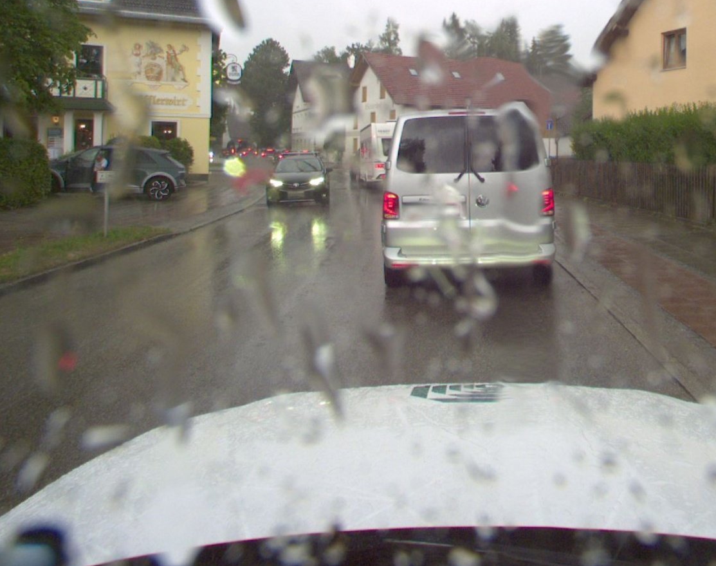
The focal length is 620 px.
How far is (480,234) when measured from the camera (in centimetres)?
626

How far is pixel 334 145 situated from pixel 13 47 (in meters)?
48.6

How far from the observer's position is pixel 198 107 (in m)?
26.9

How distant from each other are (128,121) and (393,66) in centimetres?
2757

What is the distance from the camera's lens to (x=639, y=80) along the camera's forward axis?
18.8 m

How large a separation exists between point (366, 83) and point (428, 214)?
158 ft

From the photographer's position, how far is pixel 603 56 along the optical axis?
20.3 m

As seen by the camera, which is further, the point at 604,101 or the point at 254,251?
the point at 604,101

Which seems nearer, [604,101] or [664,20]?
[664,20]

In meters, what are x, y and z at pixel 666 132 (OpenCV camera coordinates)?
(6.20, -2.90, 11.52)

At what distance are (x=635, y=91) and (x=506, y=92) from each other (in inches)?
1226

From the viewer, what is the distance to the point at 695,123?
10.2 metres

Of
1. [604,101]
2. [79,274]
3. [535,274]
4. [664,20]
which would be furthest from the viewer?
[604,101]

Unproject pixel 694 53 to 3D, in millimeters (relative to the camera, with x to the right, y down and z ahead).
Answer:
(9940, -6551, 16410)

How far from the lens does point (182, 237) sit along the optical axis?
12.4 m

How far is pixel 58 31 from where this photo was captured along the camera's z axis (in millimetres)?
14105

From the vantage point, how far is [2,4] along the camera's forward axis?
42.1 feet

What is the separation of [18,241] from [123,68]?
58.1 ft

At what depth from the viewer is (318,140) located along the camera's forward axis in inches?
2770

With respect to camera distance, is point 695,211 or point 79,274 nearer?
point 79,274

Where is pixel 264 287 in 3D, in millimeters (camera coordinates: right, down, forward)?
(-994, 10, 7316)

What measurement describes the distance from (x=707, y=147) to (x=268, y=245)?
775 centimetres

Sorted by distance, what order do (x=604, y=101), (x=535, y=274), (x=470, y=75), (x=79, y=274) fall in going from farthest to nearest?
1. (x=470, y=75)
2. (x=604, y=101)
3. (x=79, y=274)
4. (x=535, y=274)
